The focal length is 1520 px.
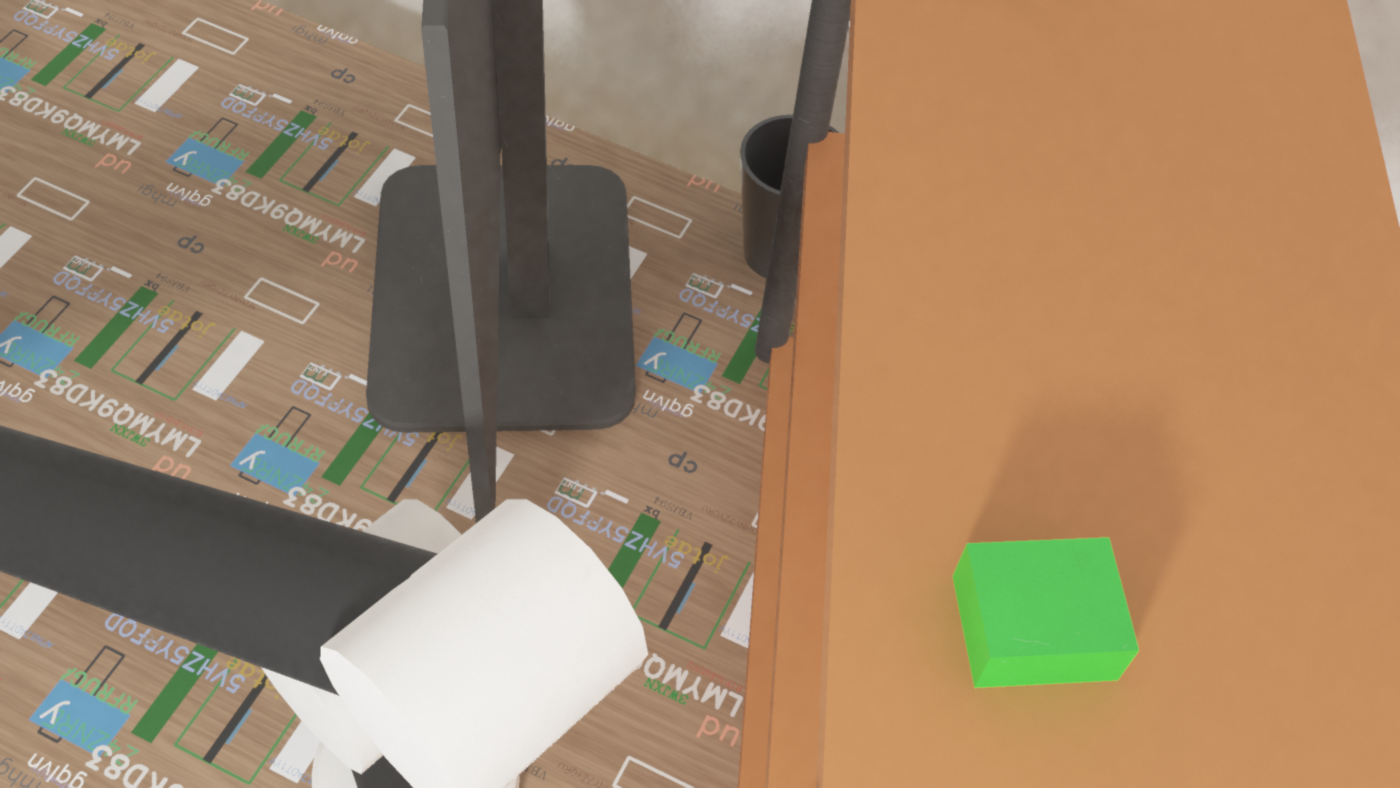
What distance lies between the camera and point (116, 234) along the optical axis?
1.025 m

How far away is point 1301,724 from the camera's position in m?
0.448

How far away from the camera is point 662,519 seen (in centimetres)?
92.9

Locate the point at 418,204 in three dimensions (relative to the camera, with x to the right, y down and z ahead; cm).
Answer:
(-19.3, -13.0, 104.5)

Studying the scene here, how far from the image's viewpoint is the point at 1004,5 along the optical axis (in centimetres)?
62.0

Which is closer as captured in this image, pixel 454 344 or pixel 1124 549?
pixel 1124 549

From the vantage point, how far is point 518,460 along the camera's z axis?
0.946 meters

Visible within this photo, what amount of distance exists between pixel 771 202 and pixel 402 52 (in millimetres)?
470

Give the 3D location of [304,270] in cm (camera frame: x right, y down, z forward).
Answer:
(-26.5, -8.3, 101.8)

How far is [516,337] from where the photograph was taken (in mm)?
986

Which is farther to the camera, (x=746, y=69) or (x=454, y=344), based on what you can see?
(x=746, y=69)

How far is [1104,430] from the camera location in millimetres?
504

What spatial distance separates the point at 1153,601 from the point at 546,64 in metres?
0.859

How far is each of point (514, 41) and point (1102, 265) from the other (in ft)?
1.237

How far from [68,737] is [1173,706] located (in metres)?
0.621

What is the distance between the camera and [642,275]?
1.035 meters

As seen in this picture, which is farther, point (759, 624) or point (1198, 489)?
point (759, 624)

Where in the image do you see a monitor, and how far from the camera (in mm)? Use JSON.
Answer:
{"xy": [539, 319], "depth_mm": 996}
